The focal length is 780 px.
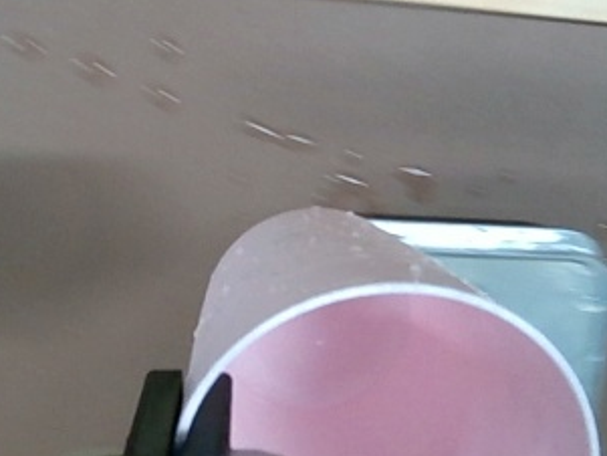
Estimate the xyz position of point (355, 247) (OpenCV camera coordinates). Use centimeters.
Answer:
(1.2, 0.4, 18.3)

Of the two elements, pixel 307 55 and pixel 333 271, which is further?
pixel 307 55

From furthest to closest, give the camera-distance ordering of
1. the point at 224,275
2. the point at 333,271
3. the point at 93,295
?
the point at 93,295 → the point at 224,275 → the point at 333,271

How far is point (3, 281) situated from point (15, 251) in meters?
0.015

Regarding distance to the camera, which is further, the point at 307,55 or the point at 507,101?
the point at 507,101

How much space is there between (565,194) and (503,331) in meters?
0.235

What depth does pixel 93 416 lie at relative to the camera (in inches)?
14.33

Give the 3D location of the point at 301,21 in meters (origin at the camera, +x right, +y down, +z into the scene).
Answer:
(-0.001, -0.089, 0.332)

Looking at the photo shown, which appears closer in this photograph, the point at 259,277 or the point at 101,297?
the point at 259,277

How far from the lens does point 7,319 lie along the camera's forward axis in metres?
0.340

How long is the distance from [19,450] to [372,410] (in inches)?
8.27

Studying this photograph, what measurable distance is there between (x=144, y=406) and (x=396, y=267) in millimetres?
57

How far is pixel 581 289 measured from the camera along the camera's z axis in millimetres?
359

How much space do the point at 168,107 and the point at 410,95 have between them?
0.359 feet

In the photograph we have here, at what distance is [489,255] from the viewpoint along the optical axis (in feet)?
1.133

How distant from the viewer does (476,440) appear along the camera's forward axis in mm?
191

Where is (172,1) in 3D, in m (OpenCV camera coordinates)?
(-0.055, -0.095, 0.316)

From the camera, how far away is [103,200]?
1.099ft

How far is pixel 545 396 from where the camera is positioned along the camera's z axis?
166 millimetres

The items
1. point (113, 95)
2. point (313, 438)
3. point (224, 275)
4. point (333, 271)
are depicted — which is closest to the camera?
point (333, 271)

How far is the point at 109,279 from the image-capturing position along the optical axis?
346mm

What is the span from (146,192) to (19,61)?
77 millimetres

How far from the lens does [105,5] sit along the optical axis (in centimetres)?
31.1
